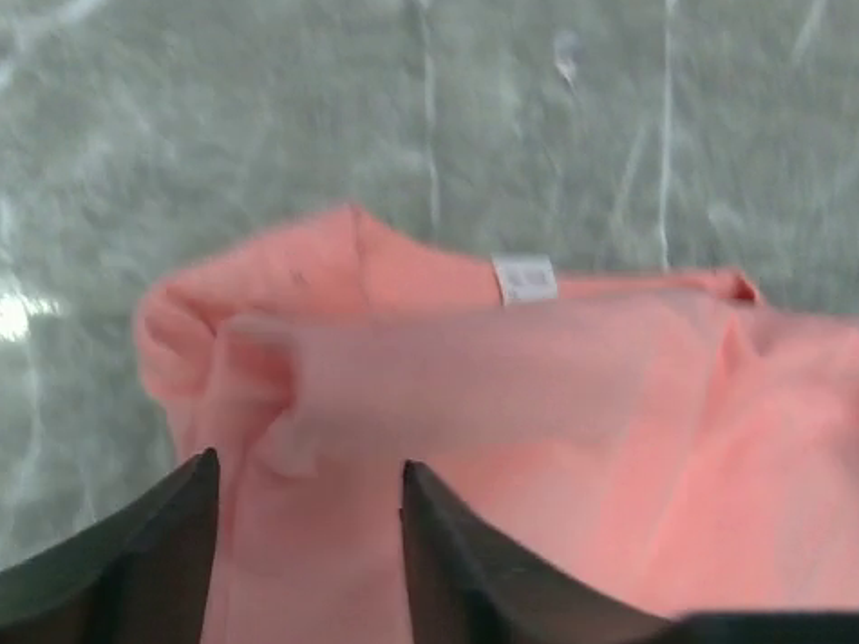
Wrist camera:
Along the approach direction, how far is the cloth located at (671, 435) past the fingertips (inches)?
Approximately 2.3 in
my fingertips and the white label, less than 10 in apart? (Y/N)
Y
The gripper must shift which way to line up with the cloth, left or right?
Right
